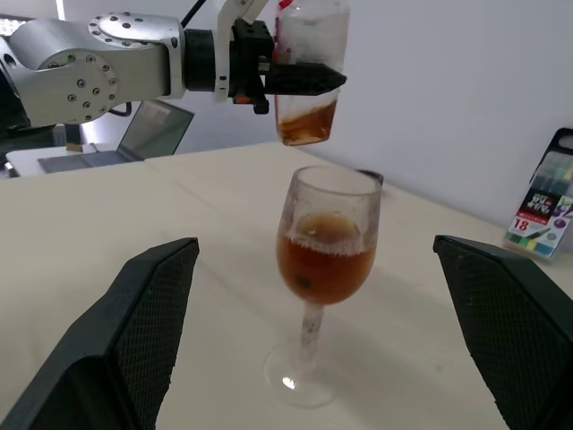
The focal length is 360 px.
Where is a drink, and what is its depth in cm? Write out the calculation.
Location: (325, 262)
Opposite edges: (289, 286), (359, 230)
Apparent size = √((359 − 289)² + (286 − 230)²) = 90 px
Physical size ≈ 5.9 cm
Distance from the camera = focal length × physical size ÷ apparent size = 360 × 5.9 ÷ 90 = 23.6 cm
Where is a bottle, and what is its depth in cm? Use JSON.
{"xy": [311, 26], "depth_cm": 27.5}
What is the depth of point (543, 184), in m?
0.53
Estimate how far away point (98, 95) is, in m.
0.26
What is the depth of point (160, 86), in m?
0.29
